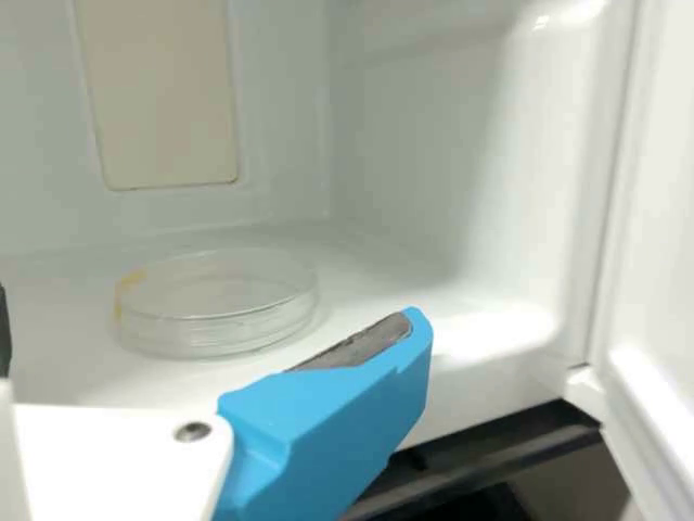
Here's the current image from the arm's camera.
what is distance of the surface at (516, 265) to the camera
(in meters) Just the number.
0.227
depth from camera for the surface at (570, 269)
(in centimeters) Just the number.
19.9
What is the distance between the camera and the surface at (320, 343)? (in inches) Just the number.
8.5
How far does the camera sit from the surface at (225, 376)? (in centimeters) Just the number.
19.4
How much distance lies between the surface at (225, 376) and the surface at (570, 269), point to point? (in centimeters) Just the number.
14.6
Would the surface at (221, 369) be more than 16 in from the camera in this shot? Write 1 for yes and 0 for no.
0
